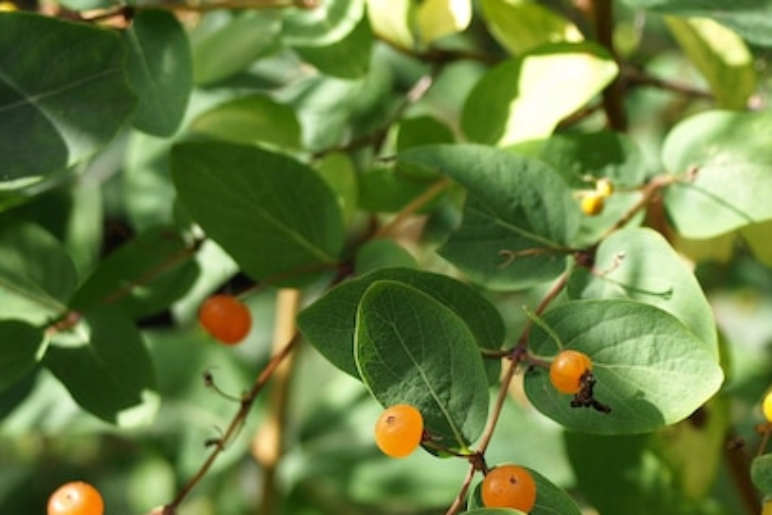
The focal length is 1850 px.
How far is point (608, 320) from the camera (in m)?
0.244
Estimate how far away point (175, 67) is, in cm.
27.7
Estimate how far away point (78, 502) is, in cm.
26.2
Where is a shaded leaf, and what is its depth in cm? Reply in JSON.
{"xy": [748, 163], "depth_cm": 27.3}
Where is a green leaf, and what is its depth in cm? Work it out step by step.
Pixel: (347, 300)
Edges: (298, 320), (491, 303)
Apparent size = sqrt((491 - 298)^2 + (320 - 303)^2) = 194 px
Physical size ≈ 2.5 cm
Depth = focal length * physical size / apparent size = 1850 * 2.5 / 194 = 23.8 cm
